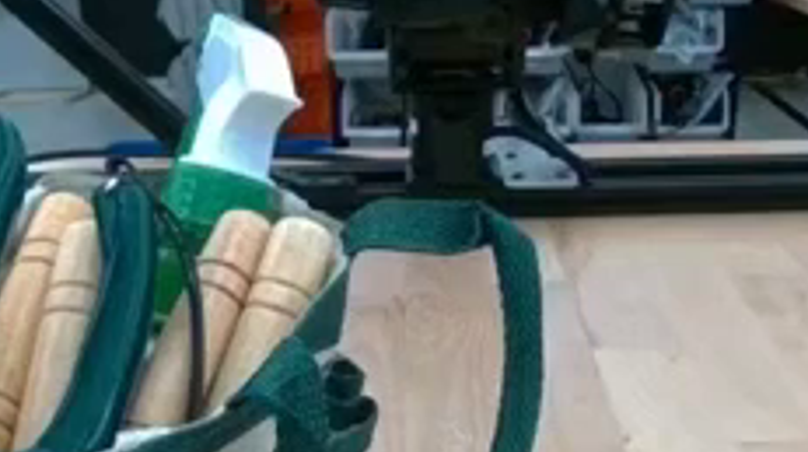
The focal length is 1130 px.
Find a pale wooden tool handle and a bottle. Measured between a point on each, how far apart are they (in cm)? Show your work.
Pale wooden tool handle: at (71, 292), depth ≈ 26.9 cm
Bottle: at (218, 176), depth ≈ 30.7 cm
Gap in the image plane ≈ 4.4 cm
Depth gap = 30.7 - 26.9 = 3.8 cm
Straight-line distance = √(gap in the image plane² + depth gap²) = √(4.4² + 3.8²) = 5.8 cm
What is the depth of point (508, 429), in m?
0.289
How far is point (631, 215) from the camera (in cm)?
75.6
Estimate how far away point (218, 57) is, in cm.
33.1
